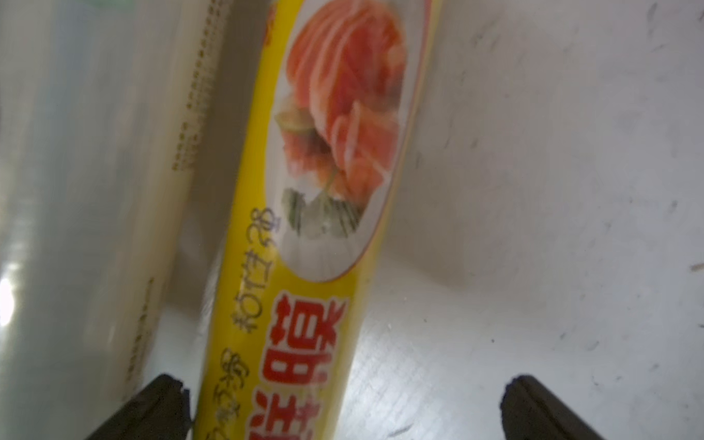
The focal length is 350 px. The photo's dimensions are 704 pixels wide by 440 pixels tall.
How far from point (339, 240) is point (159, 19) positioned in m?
0.06

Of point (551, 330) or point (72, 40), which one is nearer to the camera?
point (72, 40)

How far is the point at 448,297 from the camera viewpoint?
123mm

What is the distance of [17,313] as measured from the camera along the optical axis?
69mm

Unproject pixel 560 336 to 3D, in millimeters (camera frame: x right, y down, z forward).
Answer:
(75, 39, 129)

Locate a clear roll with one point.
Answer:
(66, 156)

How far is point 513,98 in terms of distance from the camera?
0.365 ft

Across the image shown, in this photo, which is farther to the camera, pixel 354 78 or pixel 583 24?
pixel 583 24

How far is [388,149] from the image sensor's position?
0.237ft

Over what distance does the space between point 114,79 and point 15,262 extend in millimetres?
38

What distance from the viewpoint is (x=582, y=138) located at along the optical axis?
11.5 cm

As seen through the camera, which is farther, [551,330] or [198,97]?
[551,330]

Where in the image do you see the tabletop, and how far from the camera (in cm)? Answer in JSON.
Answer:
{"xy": [603, 156], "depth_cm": 11.7}

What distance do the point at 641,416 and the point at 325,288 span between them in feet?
0.47

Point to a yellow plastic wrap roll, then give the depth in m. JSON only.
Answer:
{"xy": [323, 156], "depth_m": 0.069}

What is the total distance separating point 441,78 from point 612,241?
81mm

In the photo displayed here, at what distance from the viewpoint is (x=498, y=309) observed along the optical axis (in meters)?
0.12

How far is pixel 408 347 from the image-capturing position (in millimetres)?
126

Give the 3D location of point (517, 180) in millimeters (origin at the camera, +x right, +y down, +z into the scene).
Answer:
(55, -13, 117)

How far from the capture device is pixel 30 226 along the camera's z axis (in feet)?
0.21
